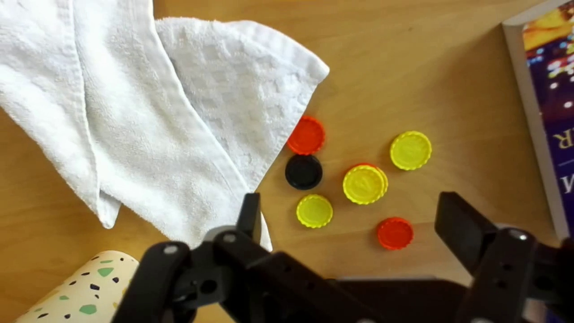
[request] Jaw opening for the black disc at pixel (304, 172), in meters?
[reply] Something like 0.031 m.
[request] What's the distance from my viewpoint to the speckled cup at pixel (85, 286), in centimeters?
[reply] Close to 29.0 cm.
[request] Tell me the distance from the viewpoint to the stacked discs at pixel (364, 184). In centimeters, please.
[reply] Roughly 26.3 cm.
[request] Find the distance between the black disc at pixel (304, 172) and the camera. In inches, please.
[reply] 10.8 in or so.
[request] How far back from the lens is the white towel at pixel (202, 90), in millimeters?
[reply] It's about 246 mm away.
